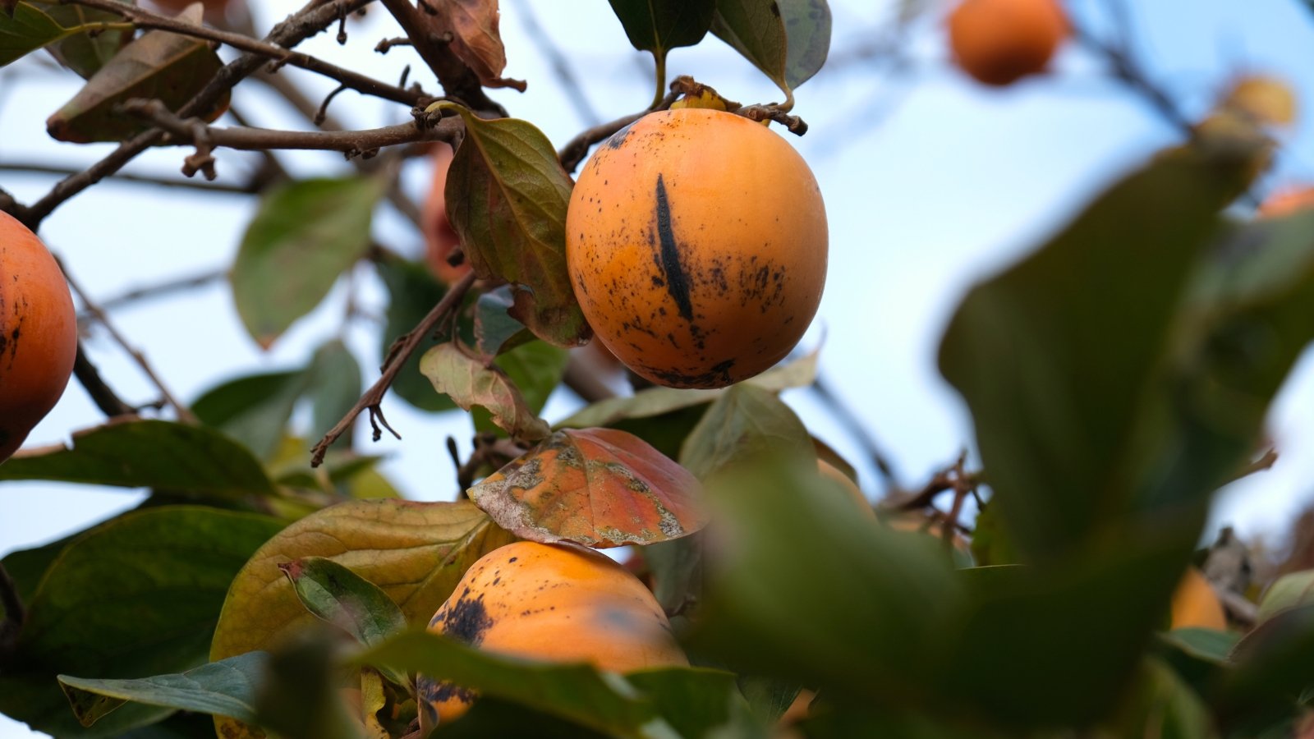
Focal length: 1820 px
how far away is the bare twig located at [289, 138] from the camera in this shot 49.1 cm.
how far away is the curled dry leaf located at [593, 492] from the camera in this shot 49.4 cm.
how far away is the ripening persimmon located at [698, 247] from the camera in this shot 46.6 cm.
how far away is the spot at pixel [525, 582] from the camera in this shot 45.4 cm.
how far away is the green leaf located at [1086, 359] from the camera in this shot 31.5 cm.
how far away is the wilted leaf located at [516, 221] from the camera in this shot 51.6 cm.
